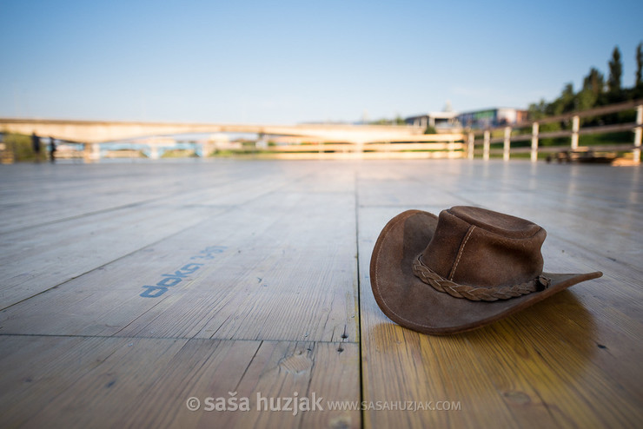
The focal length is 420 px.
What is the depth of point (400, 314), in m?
0.647
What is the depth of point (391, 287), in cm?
68.3
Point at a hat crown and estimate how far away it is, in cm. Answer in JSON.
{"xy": [485, 247], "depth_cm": 62.6}
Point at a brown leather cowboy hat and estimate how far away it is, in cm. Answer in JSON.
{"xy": [460, 269], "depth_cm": 64.1}
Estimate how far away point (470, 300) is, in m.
0.627
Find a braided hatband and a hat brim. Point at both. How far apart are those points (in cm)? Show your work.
Braided hatband: pixel (475, 291), depth ≈ 62.0 cm
Hat brim: pixel (427, 299), depth ≈ 64.9 cm
Difference in the image plane ≈ 6.5 cm
Depth difference = 64.9 - 62.0 = 2.9 cm
Straight-line distance = √(difference in the image plane² + depth difference²) = √(6.5² + 2.9²) = 7.1 cm
